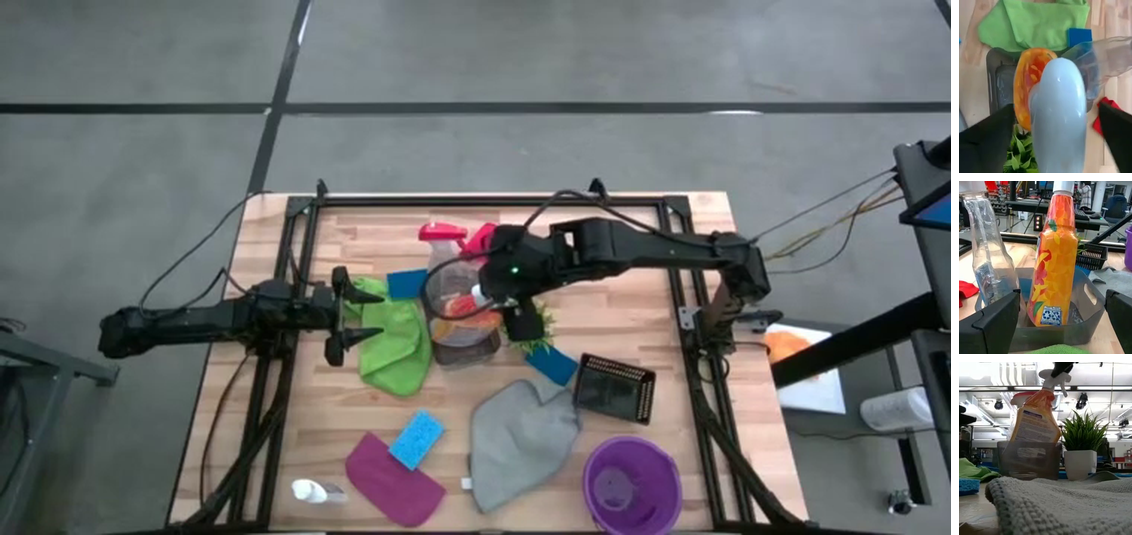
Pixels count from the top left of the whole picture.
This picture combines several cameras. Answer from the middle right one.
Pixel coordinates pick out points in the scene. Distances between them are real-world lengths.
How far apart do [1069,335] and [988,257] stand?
162mm

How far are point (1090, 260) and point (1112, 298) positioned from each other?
0.41m

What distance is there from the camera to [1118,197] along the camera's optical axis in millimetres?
3782

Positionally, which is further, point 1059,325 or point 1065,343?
point 1065,343

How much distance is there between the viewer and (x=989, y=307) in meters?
0.08

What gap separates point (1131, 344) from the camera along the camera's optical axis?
0.254 ft

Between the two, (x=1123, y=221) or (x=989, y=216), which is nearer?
(x=989, y=216)

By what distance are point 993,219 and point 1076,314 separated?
242mm

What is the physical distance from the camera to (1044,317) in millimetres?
208

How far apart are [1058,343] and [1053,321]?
52 mm

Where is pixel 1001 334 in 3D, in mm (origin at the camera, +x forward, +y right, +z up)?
(75, -21, -32)

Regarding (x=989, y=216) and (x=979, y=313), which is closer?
(x=979, y=313)

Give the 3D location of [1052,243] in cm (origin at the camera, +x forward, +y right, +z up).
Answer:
(18.5, 0.9, 2.9)

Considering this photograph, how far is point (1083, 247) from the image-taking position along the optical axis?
631mm

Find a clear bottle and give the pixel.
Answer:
(988, 253)

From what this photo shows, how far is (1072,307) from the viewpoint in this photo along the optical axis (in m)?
0.34

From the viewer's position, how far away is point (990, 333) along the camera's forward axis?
6.5 centimetres

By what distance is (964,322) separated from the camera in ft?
0.21
